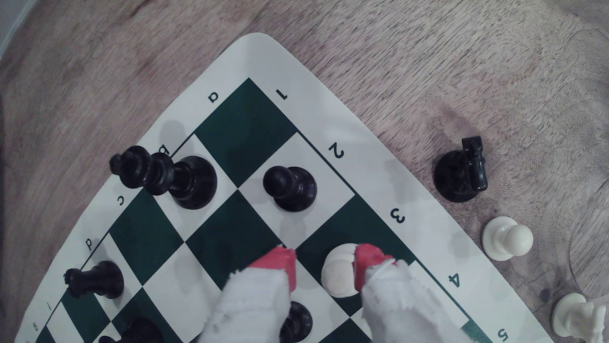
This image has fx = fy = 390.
pixel (x=205, y=41) depth from viewpoint ... 18.9 centimetres
pixel (x=147, y=267) camera depth ... 17.7 centimetres
3D distance between pixel (x=311, y=166) and pixel (x=432, y=190) ... 5.2 centimetres
depth to pixel (x=129, y=99) ... 19.4 centimetres
